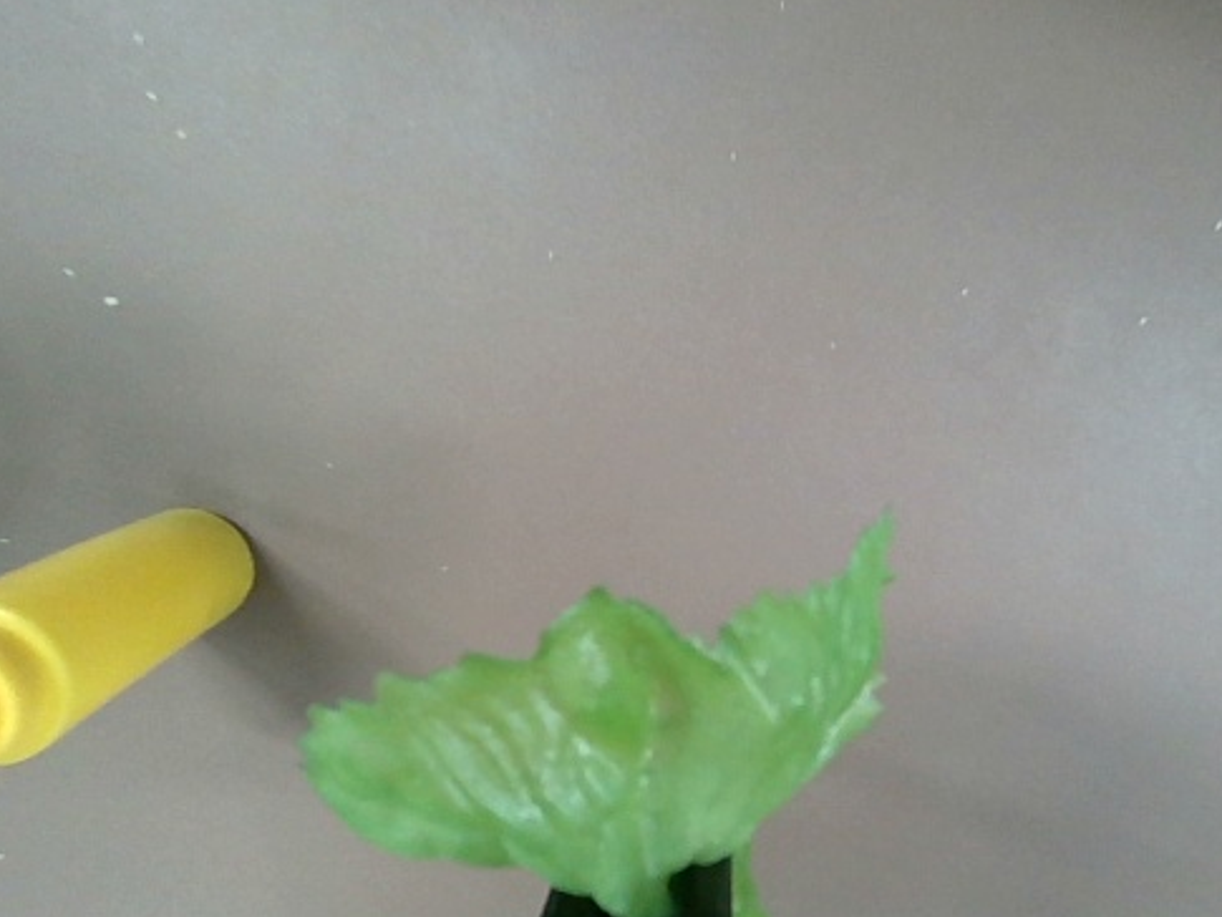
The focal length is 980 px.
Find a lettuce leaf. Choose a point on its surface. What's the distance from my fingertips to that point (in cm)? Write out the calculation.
Where the fingertips would meet: pixel (652, 898), depth: about 16.4 cm
Lettuce leaf: pixel (598, 751), depth: about 14.8 cm
Ahead = object depth - fingertip depth = 14.8 - 16.4 = -1.6 cm
Right of the fingertips: about -0.7 cm
Down from the fingertips: about -2.8 cm
Distance = sqrt(ahead^2 + right^2 + down^2) = sqrt((-1.6)^2 + (-0.7)^2 + (-2.8)^2) = 3.3 cm
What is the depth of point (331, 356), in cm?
37.9
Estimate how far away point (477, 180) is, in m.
0.368
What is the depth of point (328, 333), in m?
0.377
